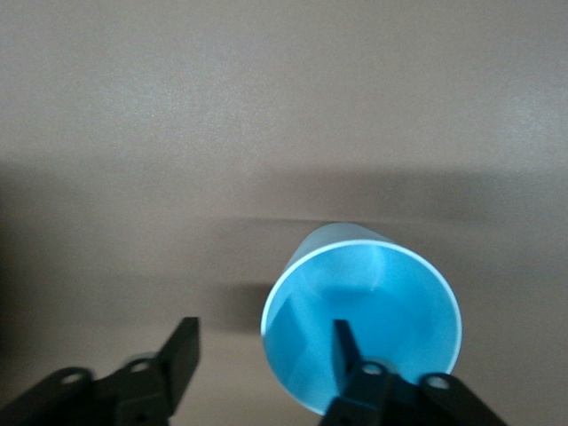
The lateral shift required before the jaws line up with the cup at x=364, y=323 is fifty-five millimetres right.
In the gripper's forward direction, the gap from the tips to the cup at x=364, y=323 measures thirty-three millimetres.
